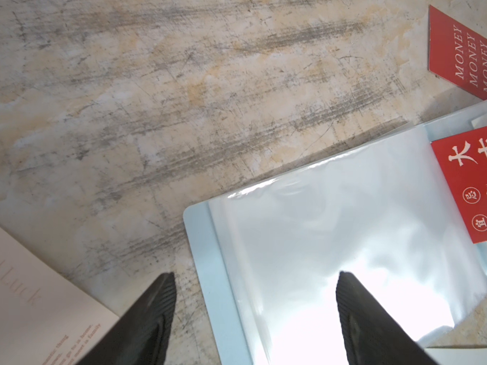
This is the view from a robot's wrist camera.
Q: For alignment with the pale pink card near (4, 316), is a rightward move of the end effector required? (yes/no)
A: No
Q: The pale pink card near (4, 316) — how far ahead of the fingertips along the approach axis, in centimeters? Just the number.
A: 1.1
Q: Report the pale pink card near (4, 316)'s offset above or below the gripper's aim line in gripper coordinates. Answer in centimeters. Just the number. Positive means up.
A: -3.6
